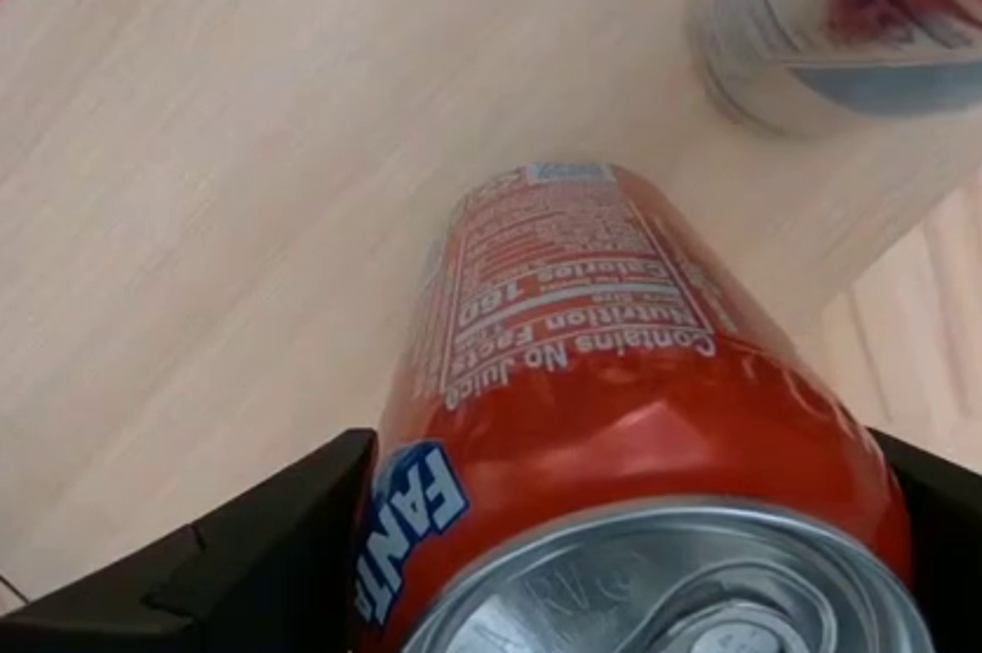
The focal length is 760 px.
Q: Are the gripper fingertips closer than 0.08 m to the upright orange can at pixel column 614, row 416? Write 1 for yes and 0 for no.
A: 1
